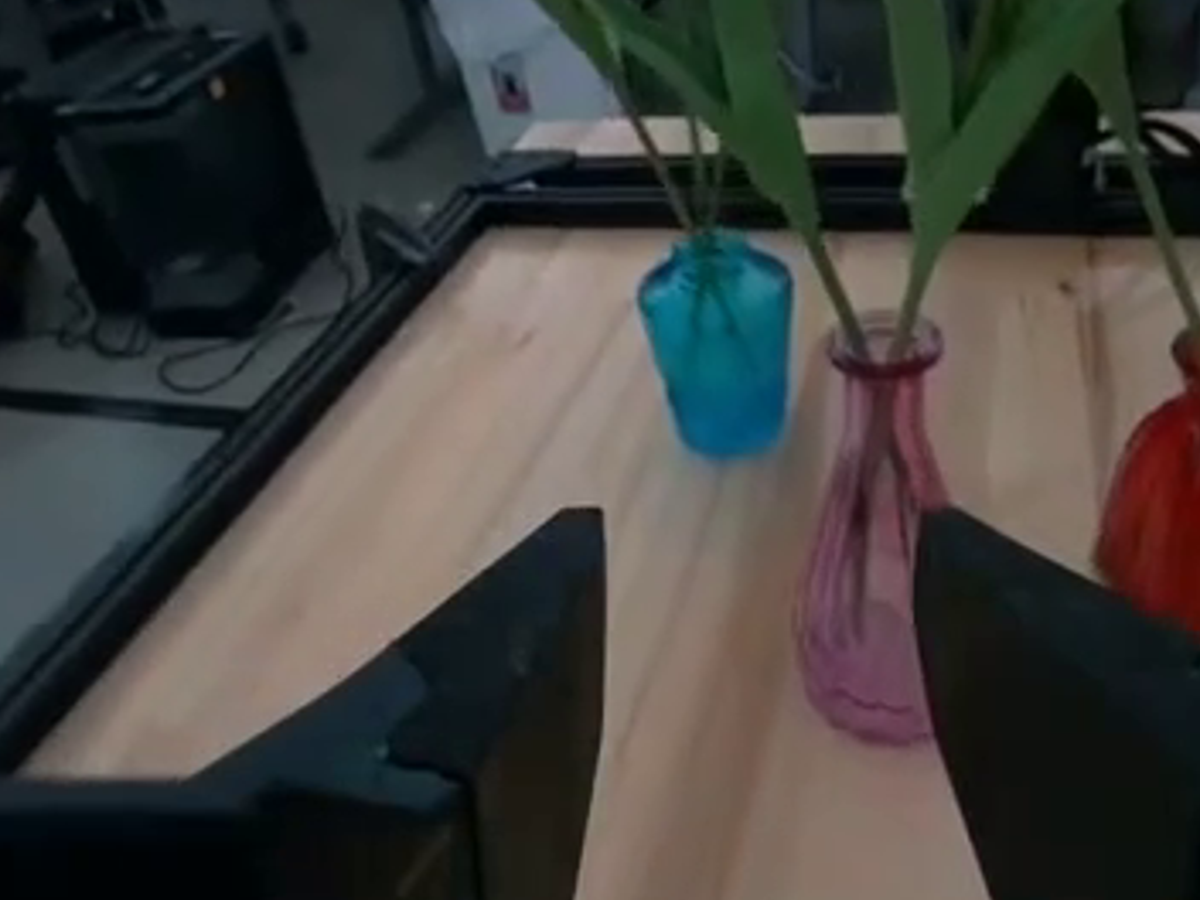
<question>Is the blue vase at x=717, y=291 small enough across to fit a 8 cm opening? Format: JSON</question>
<answer>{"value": true}</answer>
<question>I need the length of the blue vase at x=717, y=291. In centimetres, please. Format: JSON</question>
<answer>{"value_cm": 10.3}</answer>
<question>how far away is the blue vase at x=717, y=291 from the camera in this shot
In centimetres, please. Format: JSON</question>
<answer>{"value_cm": 48.3}</answer>
<question>How far apart are the blue vase at x=717, y=291 and the red vase at x=1194, y=553 in real space, point to point (centimetres)? Format: JSON</question>
<answer>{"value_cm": 21.6}</answer>
